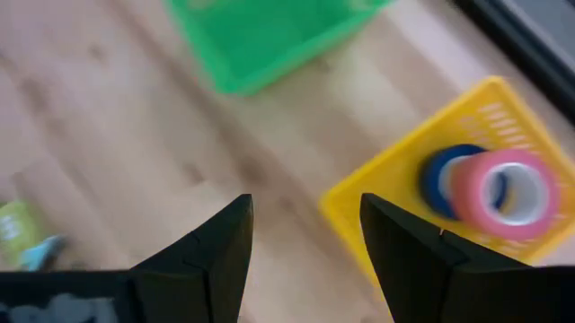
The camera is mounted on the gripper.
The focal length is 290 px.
dist the dark blue tape roll at (442, 176) to the yellow basket at (394, 175)?
3.6 cm
What's the camera depth reading for the dark blue tape roll at (442, 176)?
22.7 cm
How far is the spot at (435, 219) from me, looking through this camera?
24.6 cm
